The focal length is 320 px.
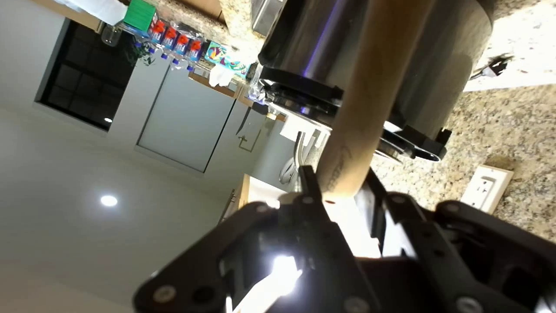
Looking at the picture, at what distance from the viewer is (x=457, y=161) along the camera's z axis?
610 millimetres

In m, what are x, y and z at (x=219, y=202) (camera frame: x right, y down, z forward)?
(-1.035, 0.780, 5.452)

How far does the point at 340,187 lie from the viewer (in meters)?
0.155

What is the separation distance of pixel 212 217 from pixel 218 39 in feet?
13.684

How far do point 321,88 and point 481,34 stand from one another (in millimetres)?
181

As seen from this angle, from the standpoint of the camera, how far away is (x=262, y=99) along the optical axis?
1605mm

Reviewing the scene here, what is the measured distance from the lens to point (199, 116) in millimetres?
5130

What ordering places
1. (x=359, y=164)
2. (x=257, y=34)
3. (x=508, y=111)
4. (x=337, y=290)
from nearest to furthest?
(x=337, y=290)
(x=359, y=164)
(x=508, y=111)
(x=257, y=34)

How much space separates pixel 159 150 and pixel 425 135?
5358 mm

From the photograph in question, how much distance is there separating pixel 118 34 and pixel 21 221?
9.443 ft

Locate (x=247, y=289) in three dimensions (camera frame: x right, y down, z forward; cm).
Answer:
(-1.1, 4.7, 11.2)

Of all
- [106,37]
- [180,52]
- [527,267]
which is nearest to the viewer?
[527,267]

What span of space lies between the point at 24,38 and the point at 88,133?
60.67 inches

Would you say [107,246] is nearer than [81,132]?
Yes

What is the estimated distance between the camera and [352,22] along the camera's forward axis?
31.4 cm

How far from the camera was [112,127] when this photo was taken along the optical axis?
198.41 inches

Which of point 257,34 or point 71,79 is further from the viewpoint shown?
point 71,79

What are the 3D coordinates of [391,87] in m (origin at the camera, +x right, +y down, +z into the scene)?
(0.048, -0.030, 0.138)

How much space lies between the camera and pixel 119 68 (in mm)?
4918

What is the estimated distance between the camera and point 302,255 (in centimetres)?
10.1

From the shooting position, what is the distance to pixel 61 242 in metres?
4.370

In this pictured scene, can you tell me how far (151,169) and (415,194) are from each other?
515.2cm

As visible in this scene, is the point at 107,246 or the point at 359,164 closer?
the point at 359,164
